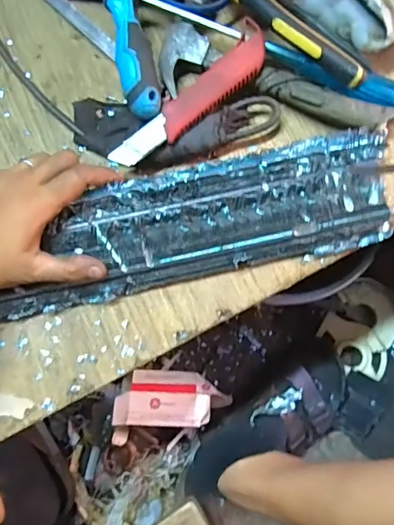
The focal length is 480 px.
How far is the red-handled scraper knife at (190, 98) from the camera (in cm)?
39.2
